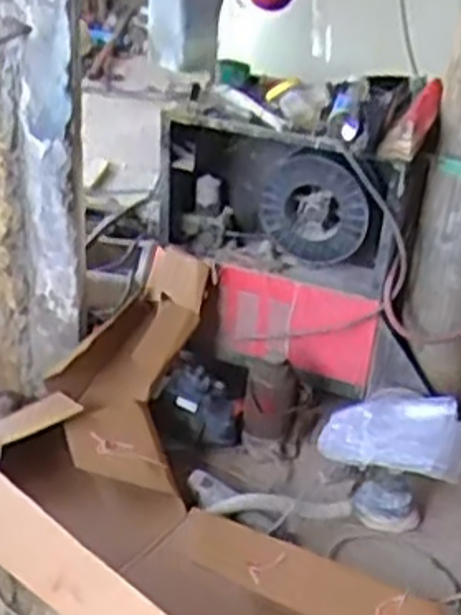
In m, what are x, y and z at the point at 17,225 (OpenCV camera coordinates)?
(-0.471, -0.178, 2.082)

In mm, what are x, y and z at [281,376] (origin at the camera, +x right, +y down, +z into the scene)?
(118, 159, 2153)

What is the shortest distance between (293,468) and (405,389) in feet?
1.051

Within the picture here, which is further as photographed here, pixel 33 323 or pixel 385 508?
pixel 33 323

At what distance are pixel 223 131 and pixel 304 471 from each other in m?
0.806

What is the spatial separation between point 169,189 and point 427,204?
64.1cm

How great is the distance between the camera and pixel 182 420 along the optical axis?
2159 millimetres

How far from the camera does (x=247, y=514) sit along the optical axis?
1924 millimetres

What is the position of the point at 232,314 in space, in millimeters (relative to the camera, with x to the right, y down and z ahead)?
(4, 20, 2298)

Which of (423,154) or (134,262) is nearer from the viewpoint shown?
(423,154)

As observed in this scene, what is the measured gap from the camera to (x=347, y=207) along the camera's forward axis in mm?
2104

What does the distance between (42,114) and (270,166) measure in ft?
1.703

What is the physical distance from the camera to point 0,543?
5.377 feet

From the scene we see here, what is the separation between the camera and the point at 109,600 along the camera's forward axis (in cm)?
151.7

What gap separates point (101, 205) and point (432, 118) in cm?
116.6

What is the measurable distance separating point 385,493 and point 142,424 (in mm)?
553

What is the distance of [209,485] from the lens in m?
1.953

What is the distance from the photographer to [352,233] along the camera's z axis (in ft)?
6.995

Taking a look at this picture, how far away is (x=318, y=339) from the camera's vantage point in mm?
2234

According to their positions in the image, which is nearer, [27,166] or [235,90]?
[27,166]

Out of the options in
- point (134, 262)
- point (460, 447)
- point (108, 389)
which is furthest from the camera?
point (134, 262)

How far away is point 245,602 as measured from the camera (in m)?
1.636

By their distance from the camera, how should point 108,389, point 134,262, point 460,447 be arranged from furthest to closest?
point 134,262 → point 108,389 → point 460,447
